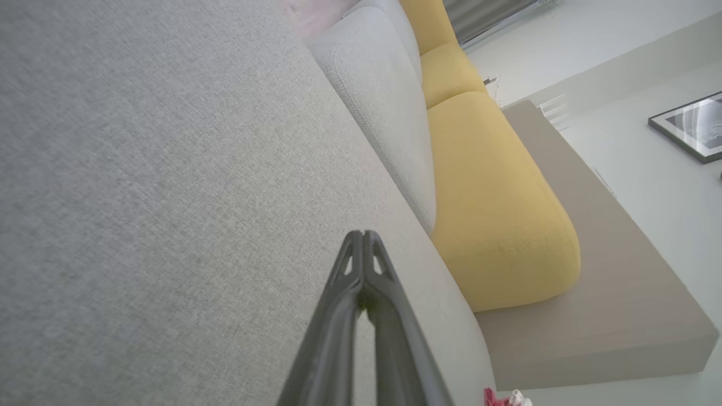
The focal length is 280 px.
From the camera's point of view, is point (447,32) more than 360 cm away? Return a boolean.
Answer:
false
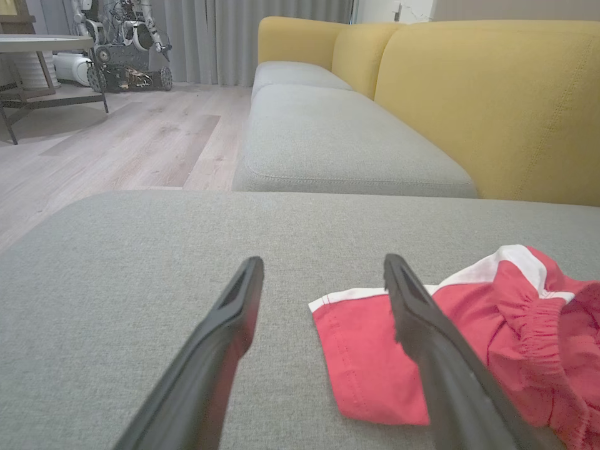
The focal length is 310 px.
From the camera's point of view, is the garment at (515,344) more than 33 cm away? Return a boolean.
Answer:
false
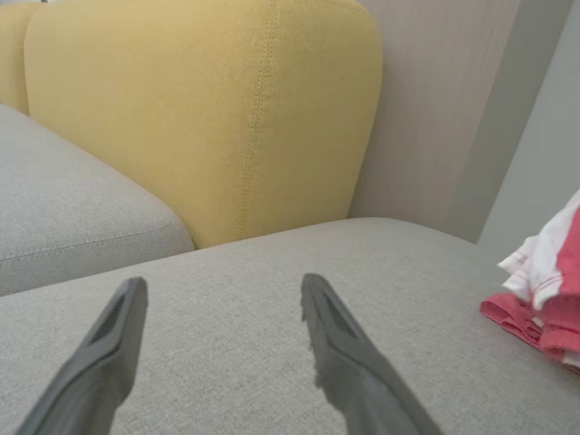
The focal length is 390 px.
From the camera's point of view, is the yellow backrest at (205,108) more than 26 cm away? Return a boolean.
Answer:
true
